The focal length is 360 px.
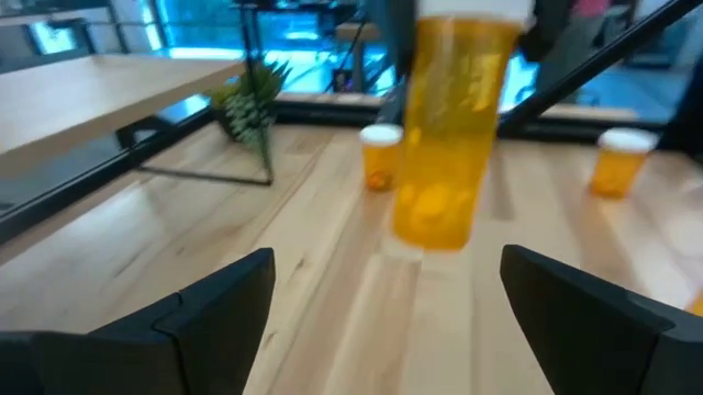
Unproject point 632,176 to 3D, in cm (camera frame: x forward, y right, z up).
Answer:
(37.7, 29.7, 2.6)

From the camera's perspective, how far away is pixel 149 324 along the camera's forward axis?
6.2 centimetres

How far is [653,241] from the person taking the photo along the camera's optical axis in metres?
0.329

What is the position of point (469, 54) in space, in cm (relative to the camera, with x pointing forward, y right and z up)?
(8.0, 2.6, 3.3)

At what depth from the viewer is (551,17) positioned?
3.22 inches

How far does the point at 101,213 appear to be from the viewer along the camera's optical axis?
0.390m

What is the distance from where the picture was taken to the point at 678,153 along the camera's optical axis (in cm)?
48.0

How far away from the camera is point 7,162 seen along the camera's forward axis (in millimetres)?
179

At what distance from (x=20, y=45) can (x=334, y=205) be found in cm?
345.5

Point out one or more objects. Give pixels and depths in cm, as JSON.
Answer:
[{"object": "orange medicine bottle", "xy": [450, 121], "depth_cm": 8.5}]

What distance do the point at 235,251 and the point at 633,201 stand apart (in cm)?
42.3

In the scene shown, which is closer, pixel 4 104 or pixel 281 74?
pixel 4 104

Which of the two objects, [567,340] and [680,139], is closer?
[567,340]

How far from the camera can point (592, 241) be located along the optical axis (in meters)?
0.331

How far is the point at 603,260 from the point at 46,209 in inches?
22.23

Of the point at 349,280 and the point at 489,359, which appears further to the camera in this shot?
the point at 349,280

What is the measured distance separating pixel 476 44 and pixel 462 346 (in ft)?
0.712

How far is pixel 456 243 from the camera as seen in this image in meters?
0.094
